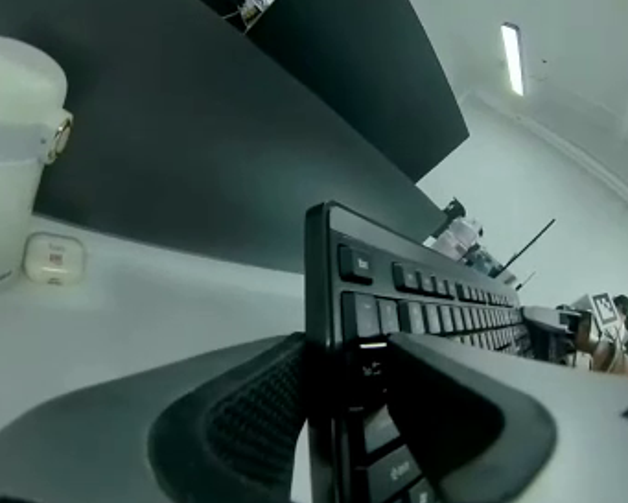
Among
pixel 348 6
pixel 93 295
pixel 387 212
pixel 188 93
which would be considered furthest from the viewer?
pixel 387 212

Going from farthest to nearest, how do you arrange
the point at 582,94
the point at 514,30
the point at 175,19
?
1. the point at 582,94
2. the point at 514,30
3. the point at 175,19

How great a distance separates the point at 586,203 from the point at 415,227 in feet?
13.032

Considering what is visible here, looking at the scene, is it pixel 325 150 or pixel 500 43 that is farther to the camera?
pixel 500 43

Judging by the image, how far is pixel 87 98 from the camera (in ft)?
0.544

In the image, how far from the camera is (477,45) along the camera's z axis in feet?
9.458

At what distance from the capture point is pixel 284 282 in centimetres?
46.8

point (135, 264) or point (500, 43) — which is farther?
point (500, 43)

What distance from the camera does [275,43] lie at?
302 mm

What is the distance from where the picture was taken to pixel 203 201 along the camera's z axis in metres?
0.293

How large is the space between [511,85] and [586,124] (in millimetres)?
1291

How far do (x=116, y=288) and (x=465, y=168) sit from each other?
4.429 meters

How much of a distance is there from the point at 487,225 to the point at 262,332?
3.998 m

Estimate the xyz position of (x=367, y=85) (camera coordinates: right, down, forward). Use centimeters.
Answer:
(8.9, -28.1, 41.3)

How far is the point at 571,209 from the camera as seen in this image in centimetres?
278.3

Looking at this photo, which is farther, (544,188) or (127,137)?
(544,188)

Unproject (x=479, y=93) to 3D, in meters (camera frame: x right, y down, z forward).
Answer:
(2.713, -2.522, 3.592)

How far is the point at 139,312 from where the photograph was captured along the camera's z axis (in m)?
0.260

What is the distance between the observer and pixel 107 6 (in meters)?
0.123

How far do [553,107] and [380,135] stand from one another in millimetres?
4468

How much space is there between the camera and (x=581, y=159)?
2593 mm

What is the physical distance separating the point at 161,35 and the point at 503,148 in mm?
4525

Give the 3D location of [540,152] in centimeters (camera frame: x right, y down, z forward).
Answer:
(321.8, -130.3, 304.2)
